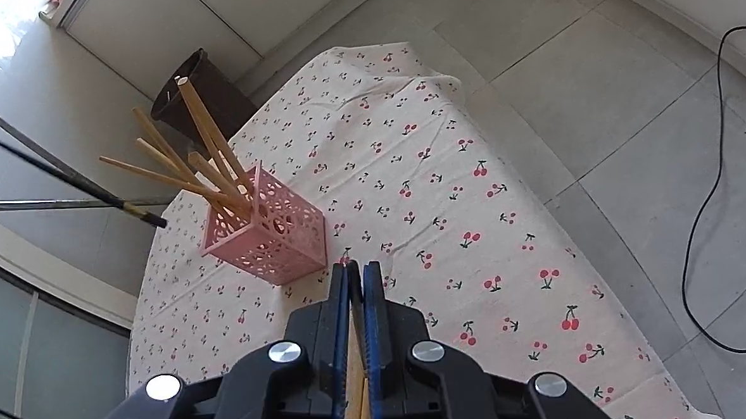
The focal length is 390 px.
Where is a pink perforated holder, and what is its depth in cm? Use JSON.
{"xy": [284, 241], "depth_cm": 34.0}
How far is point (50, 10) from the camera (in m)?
0.93
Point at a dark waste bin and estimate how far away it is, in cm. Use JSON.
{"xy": [230, 109], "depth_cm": 111.0}
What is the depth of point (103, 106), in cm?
101.2
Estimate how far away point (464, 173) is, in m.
0.34
